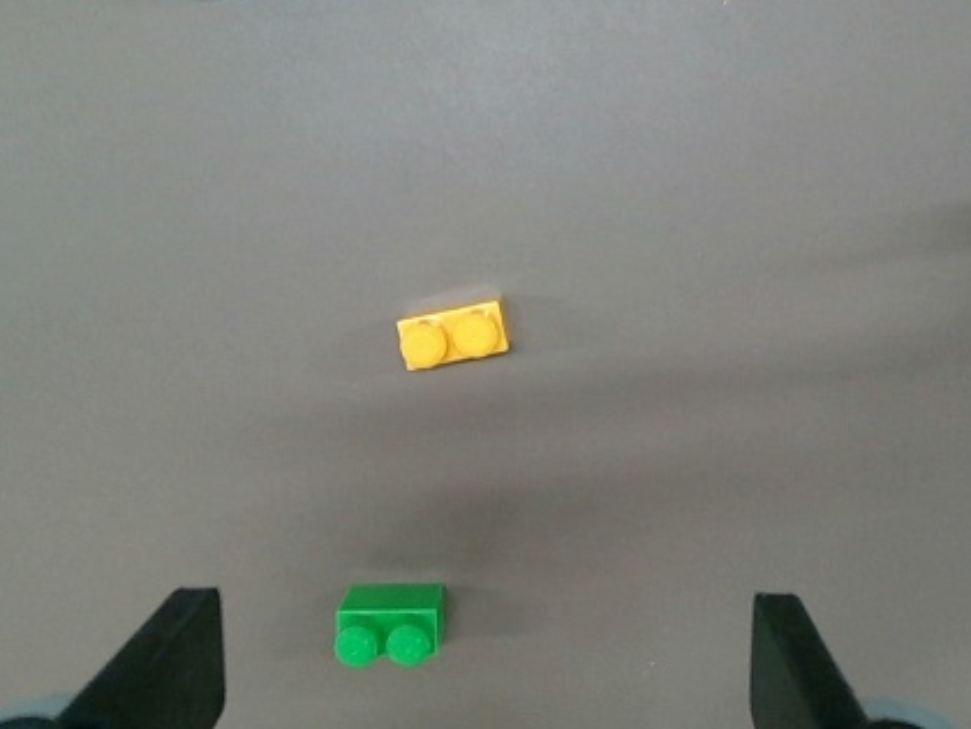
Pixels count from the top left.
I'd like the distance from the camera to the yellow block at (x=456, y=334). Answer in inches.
21.2 in.

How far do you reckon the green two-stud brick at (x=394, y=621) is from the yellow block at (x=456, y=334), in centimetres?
18.9 cm.

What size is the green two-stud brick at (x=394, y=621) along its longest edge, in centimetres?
6.6 cm.

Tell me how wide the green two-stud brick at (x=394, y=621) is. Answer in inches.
1.8 in.

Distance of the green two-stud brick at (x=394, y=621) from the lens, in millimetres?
562 mm.

